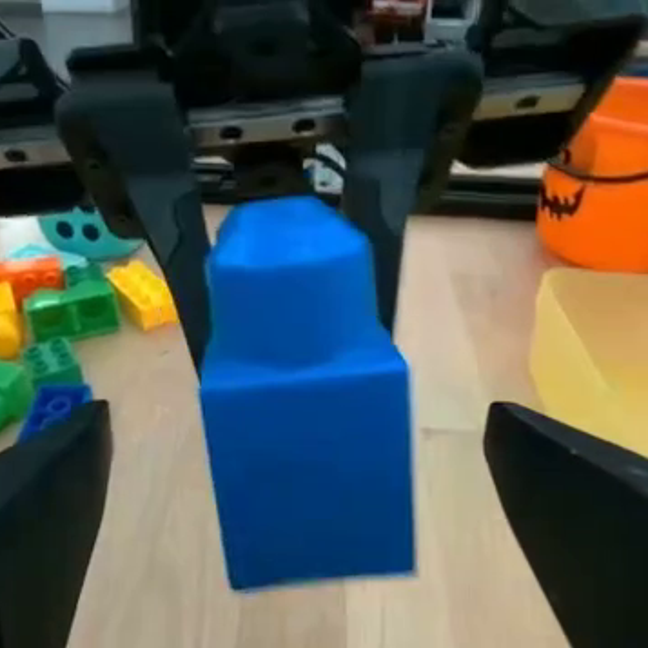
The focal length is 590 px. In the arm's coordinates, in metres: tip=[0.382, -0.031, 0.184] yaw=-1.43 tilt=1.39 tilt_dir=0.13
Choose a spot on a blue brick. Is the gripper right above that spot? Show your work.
Blue brick: pixel (304, 371)
Where the gripper would land: (304, 425)
Offset right in the picture ≈ -0.002 m
Offset up in the picture ≈ -0.005 m (measured parallel to the ground, though from here the point appears above the landing spot)
Picture right, in the arm's axes = (cos(yaw), sin(yaw)) = (cos(-1.43), sin(-1.43)) = (0.140, -0.990)
Picture up, in the arm's axes = (-sin(yaw), cos(yaw)) = (0.990, 0.140)
Move = offset right × picture right + offset up × picture up = -0.002 × (0.140, -0.990) + (-0.005) × (0.990, 0.140) = (-0.005, 0.001) m
Goal = tip + move = (0.382, -0.031) + (-0.005, 0.001) = (0.377, -0.030) m
Length of the move = √((-0.005)² + 0.001²) = 0.005 m
Lined up (within 0.02 m)? 0.005 < 0.02, so yes
